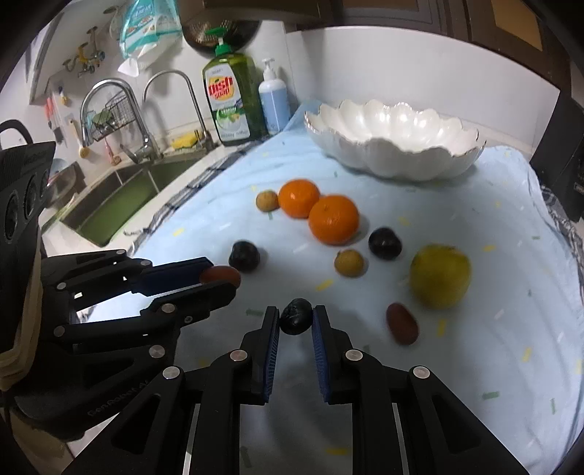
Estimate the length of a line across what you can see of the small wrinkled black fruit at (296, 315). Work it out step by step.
Physical span ~ 2.0 cm
Endpoints: (296, 298), (296, 335)
Apparent span = 335 - 298 = 37 px
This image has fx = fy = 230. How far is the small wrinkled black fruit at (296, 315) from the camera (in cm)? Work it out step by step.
Distance from the camera = focal length * physical span / apparent span = 230 * 2.0 / 37 = 12.4 cm
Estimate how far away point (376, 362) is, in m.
0.07
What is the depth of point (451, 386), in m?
0.10
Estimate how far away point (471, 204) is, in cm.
21.4
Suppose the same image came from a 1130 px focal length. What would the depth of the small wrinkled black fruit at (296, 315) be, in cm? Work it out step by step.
Distance from the camera = focal length * physical span / apparent span = 1130 * 2.0 / 37 = 61.1 cm
